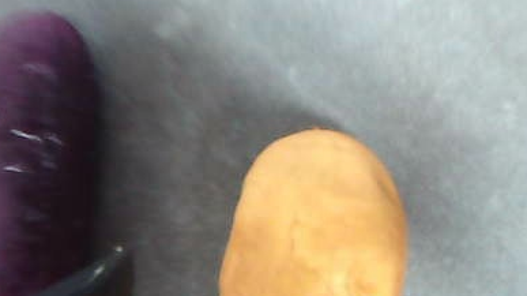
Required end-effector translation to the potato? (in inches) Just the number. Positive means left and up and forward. [0.4, -1.2, 1.6]
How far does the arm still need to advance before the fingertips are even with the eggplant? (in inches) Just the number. 3.5
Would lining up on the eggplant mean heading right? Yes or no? No.
